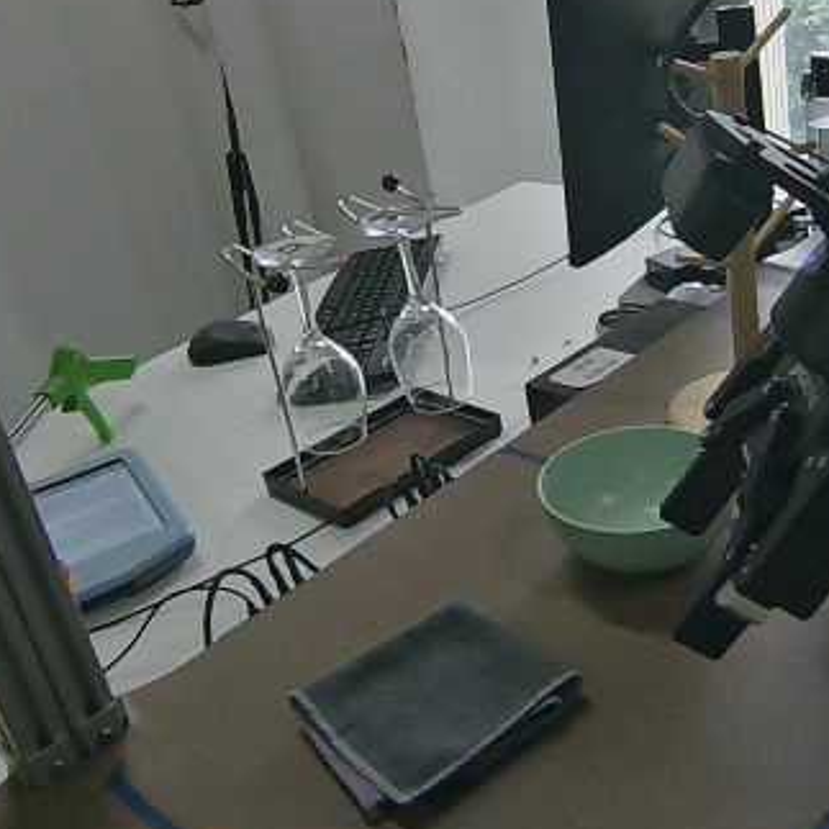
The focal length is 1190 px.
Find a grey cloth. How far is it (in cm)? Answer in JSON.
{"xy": [440, 701], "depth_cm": 69.6}
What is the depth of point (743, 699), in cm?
67.8
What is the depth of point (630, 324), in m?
1.241
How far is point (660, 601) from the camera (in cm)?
76.9
